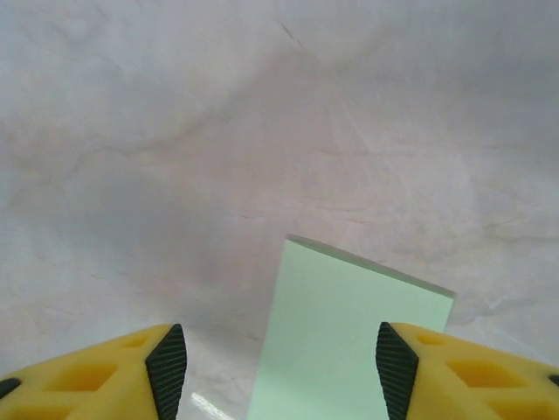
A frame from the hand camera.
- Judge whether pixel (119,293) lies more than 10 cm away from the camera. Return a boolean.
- true
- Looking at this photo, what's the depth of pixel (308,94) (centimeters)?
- The depth is 19.9 cm.
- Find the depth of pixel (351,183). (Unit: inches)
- Roughly 7.4 in from the viewpoint.
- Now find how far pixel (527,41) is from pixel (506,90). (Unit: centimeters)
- Roughly 2.0 cm.
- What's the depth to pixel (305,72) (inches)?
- Approximately 7.8 in.
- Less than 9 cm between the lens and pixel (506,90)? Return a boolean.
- false
